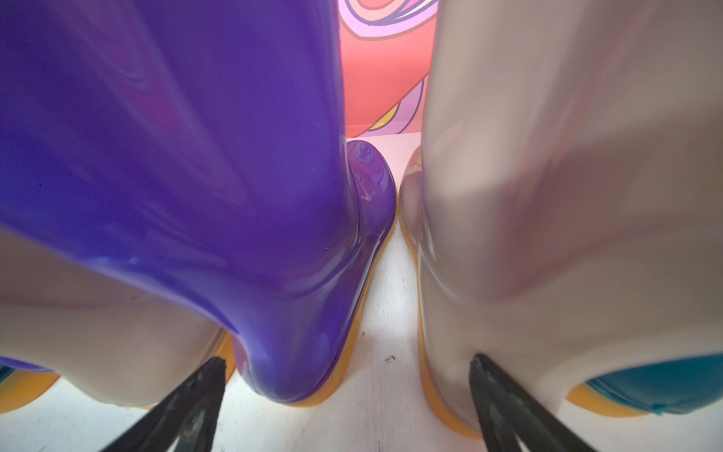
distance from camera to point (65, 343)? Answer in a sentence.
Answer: The camera is 98 mm from point (65, 343).
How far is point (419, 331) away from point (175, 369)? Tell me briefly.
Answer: roughly 149 mm
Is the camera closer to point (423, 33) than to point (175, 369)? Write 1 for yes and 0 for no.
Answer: 0
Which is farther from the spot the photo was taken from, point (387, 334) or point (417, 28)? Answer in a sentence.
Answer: Point (417, 28) is further.
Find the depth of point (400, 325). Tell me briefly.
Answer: About 186 mm from the camera.
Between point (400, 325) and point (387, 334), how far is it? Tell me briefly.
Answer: 12 mm or so.
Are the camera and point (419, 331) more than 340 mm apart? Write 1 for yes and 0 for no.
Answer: 0
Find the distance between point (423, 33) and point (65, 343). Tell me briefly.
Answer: About 418 mm, straight-line.
